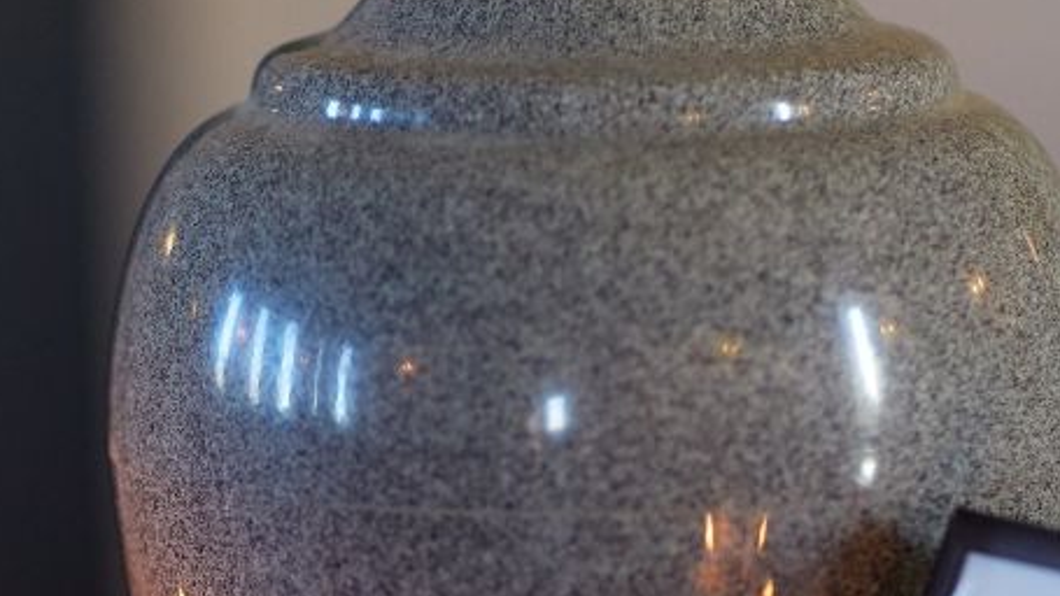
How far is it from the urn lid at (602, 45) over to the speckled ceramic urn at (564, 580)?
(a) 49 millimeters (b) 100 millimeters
(b) 100 millimeters
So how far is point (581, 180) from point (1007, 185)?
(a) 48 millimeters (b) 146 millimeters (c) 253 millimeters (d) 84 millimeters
(d) 84 millimeters
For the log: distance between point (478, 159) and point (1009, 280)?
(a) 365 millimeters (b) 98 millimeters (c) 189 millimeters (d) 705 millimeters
(b) 98 millimeters
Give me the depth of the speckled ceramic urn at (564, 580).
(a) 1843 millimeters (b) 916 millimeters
(b) 916 millimeters
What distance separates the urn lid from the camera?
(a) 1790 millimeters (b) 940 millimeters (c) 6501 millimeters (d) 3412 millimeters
(b) 940 millimeters
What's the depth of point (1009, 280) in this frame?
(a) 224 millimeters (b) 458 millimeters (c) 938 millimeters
(c) 938 millimeters
